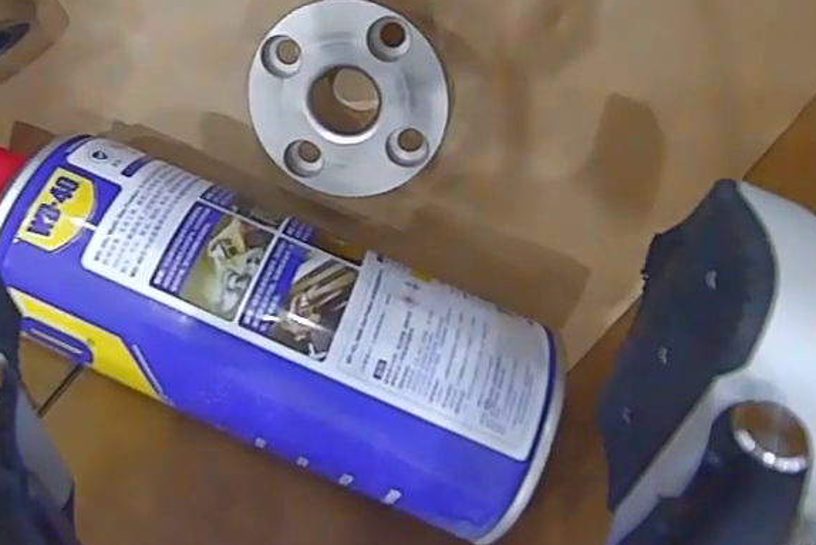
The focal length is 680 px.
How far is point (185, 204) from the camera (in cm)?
19.1
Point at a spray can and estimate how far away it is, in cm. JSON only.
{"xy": [384, 380], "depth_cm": 17.4}
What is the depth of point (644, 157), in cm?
19.3
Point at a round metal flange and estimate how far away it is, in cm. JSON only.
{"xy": [346, 83], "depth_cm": 19.8}
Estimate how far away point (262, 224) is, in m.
0.19
